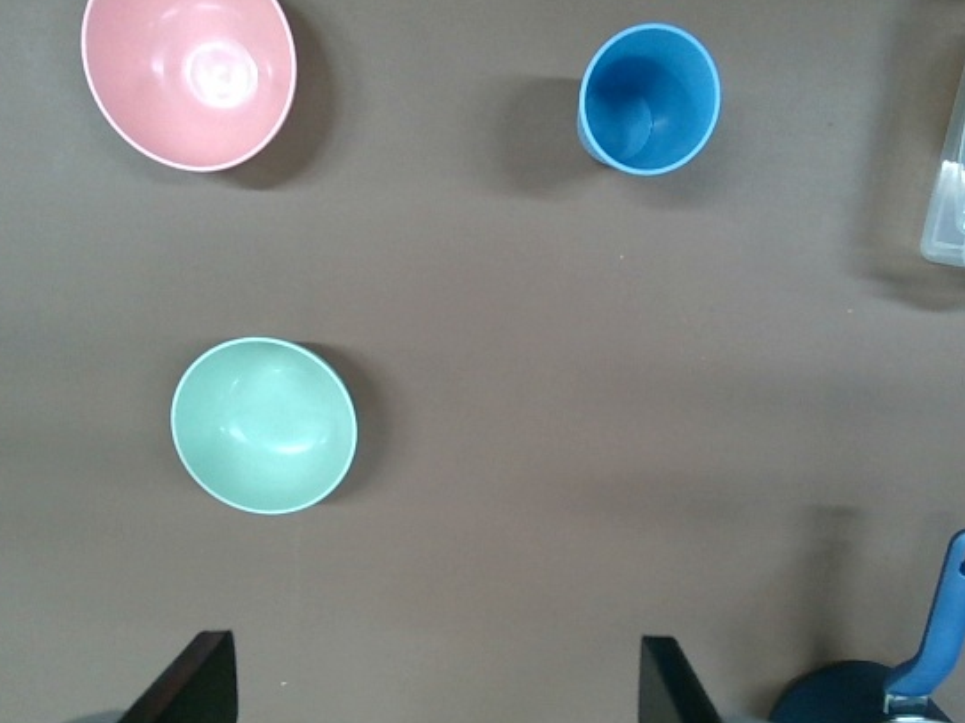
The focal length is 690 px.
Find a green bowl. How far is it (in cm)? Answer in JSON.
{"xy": [262, 416], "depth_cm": 55.2}
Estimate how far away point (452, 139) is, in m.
0.51
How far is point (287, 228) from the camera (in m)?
0.52
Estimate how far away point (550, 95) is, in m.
0.50
